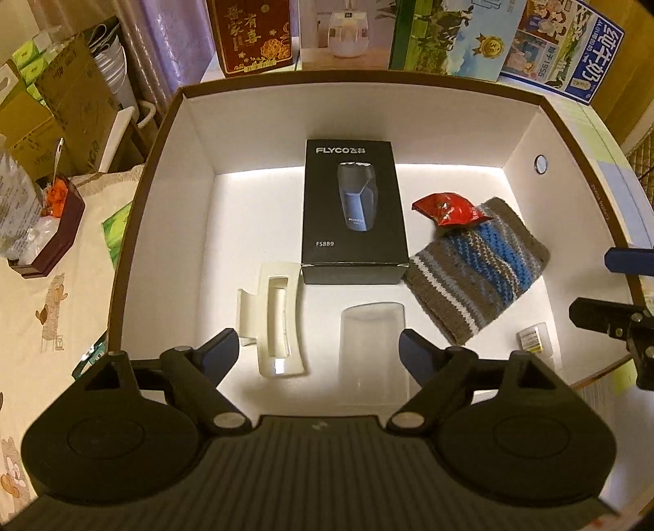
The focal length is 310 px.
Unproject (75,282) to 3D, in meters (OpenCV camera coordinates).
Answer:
(-0.576, 0.057, 0.545)

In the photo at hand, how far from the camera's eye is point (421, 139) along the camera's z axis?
27.1 cm

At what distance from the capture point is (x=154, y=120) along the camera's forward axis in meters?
1.24

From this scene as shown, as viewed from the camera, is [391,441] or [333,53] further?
[333,53]

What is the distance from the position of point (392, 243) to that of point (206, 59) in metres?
1.40

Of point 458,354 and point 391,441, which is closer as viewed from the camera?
point 391,441

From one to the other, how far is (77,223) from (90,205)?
0.06 meters

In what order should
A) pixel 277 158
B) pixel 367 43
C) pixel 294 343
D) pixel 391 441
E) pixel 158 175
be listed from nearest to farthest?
pixel 391 441
pixel 158 175
pixel 294 343
pixel 277 158
pixel 367 43

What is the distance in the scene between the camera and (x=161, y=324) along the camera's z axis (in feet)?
0.56

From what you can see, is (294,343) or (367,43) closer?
(294,343)

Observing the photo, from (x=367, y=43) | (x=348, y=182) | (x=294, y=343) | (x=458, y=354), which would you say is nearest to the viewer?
(x=458, y=354)

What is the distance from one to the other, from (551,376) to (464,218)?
0.19 metres

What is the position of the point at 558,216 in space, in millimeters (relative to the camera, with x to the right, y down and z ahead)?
(227, -40, 221)

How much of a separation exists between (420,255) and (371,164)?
0.288ft

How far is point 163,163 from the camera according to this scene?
0.609 feet

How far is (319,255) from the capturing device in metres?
0.22

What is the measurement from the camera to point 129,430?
0.158 ft

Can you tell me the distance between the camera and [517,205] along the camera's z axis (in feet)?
0.94

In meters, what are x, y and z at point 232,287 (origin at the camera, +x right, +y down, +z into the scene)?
(-0.074, 0.025, 0.253)

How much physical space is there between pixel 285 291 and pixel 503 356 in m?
0.20

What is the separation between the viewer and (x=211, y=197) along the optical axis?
28.9 centimetres

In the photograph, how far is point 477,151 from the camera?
0.28 m

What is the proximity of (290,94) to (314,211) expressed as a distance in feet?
0.33
